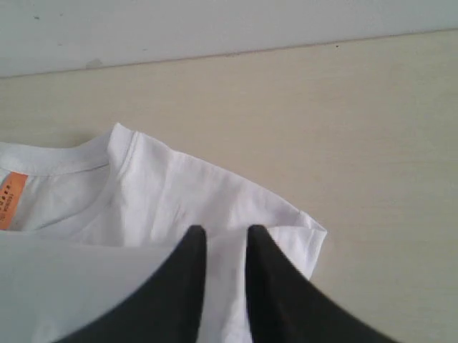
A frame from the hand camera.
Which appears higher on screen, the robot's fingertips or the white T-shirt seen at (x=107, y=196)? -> the white T-shirt seen at (x=107, y=196)
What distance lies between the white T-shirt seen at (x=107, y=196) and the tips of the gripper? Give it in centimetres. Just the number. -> 17
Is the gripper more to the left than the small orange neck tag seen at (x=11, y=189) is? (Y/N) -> N
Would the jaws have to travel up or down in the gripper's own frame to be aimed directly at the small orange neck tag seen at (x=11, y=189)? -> down
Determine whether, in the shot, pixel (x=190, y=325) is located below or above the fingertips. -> below
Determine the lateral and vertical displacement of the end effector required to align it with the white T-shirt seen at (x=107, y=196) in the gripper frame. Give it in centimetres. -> left: 9; down: 5
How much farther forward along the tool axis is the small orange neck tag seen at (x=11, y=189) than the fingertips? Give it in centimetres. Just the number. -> 17
